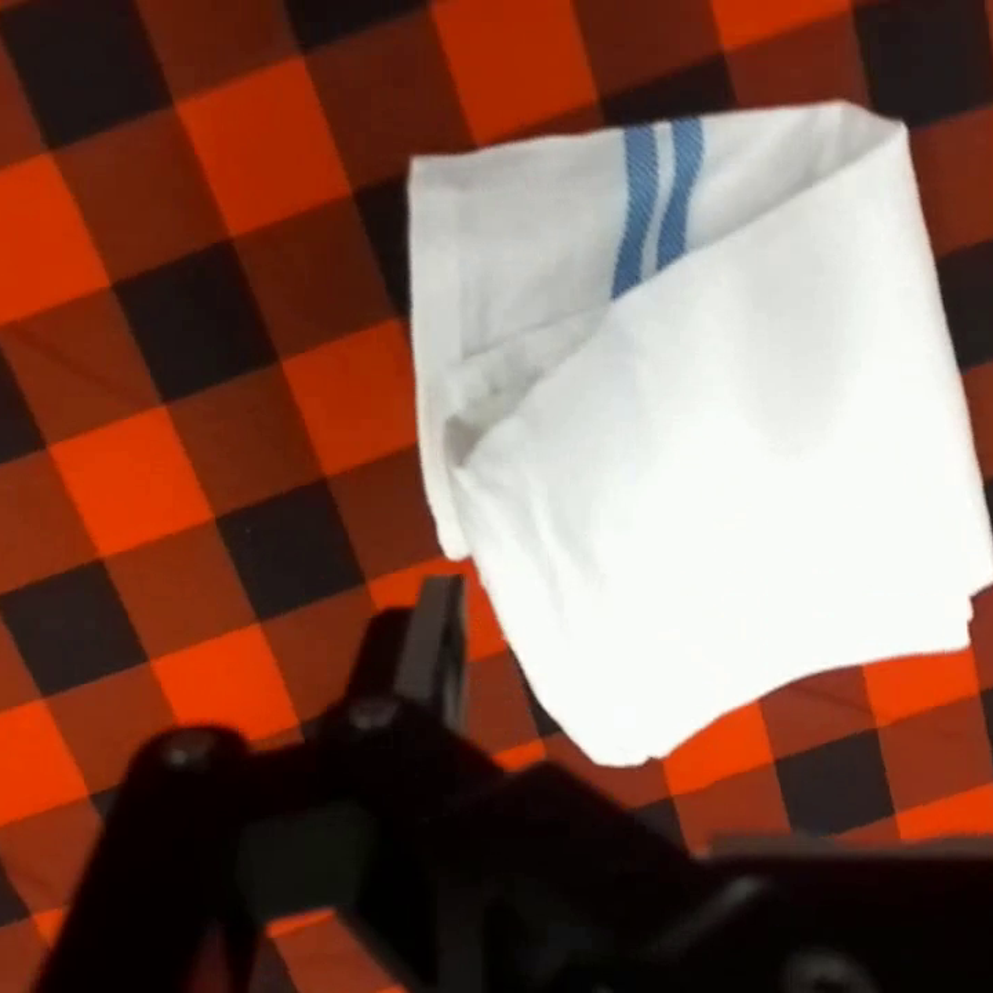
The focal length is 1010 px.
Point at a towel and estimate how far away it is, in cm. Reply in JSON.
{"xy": [697, 457], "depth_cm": 33.4}
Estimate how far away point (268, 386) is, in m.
0.321
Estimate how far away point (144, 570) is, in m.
0.336
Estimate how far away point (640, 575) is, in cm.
34.8
